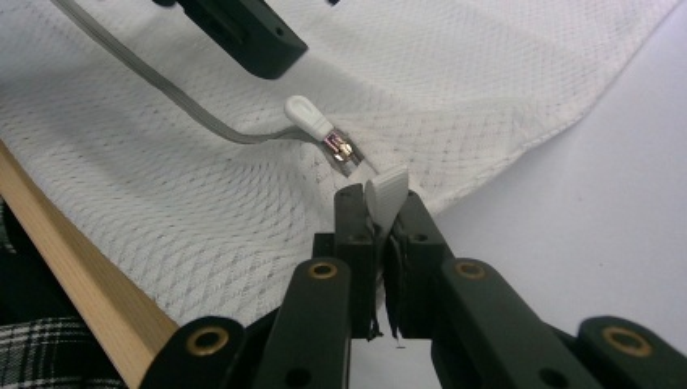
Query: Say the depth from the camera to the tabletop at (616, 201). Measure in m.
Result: 0.186m
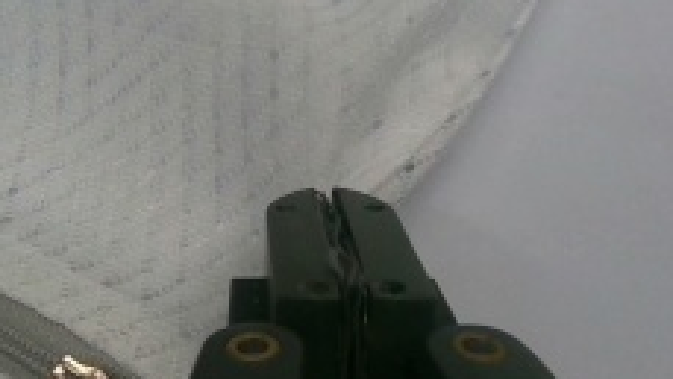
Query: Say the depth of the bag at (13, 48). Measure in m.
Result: 0.117m
